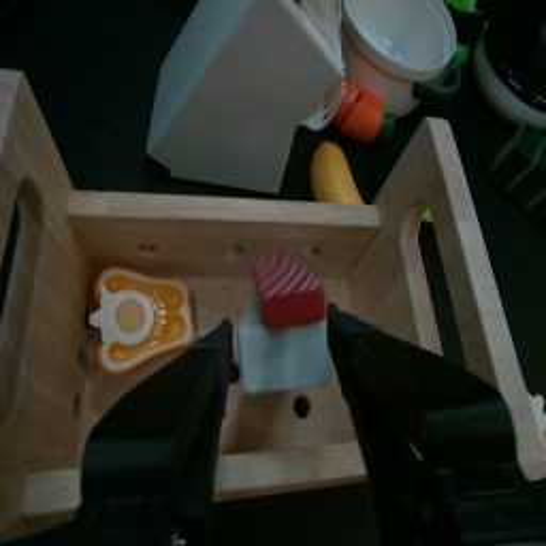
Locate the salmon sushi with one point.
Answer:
(286, 295)

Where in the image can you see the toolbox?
(438, 214)

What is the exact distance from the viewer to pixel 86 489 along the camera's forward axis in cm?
6.9

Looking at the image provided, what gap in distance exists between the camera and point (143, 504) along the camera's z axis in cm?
6.9

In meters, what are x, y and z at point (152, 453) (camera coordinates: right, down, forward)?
(-0.026, 0.028, 0.070)

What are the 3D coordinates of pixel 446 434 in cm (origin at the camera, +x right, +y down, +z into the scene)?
(3.7, 2.6, 7.2)

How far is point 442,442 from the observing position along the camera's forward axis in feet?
0.23

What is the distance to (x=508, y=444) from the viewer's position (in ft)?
0.24

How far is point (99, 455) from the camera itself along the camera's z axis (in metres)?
0.07

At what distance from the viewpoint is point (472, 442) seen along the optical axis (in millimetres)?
72

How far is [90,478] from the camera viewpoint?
0.07m

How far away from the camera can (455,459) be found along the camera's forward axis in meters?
0.07
